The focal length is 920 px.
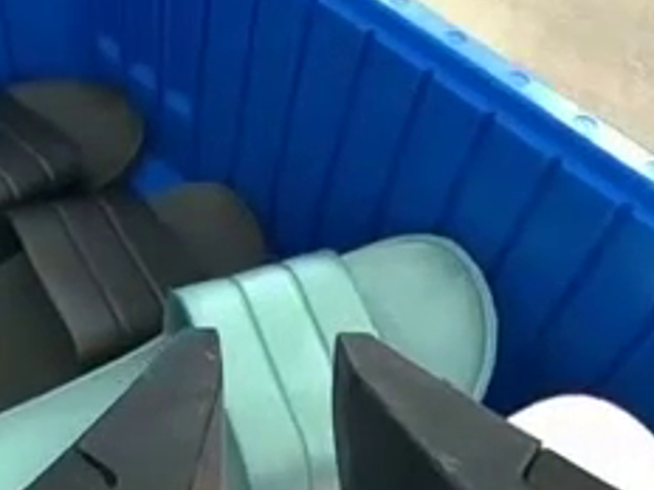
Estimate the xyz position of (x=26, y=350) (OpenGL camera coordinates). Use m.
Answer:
(-0.154, -0.054, -0.459)

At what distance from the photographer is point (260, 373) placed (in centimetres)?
36.0

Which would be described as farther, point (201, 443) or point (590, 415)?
point (590, 415)

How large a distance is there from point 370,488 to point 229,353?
27.4cm

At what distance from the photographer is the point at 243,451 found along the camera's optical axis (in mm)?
349

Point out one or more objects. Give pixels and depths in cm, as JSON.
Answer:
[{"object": "green slide", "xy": [303, 344], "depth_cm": 37.0}]

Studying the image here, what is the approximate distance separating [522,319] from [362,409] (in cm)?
35.4

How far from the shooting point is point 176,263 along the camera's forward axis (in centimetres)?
47.5

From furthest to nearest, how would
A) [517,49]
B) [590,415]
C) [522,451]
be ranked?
[517,49]
[590,415]
[522,451]

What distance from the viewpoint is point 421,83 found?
0.397 m

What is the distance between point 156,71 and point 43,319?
160 mm

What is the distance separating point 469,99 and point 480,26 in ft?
6.532

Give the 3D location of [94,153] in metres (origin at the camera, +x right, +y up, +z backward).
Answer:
(-0.137, 0.054, -0.527)

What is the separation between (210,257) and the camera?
19.57 inches

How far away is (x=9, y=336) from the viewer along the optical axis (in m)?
0.462

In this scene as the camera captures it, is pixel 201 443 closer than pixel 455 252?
Yes

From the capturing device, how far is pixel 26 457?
1.259 feet

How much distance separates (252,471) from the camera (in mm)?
349
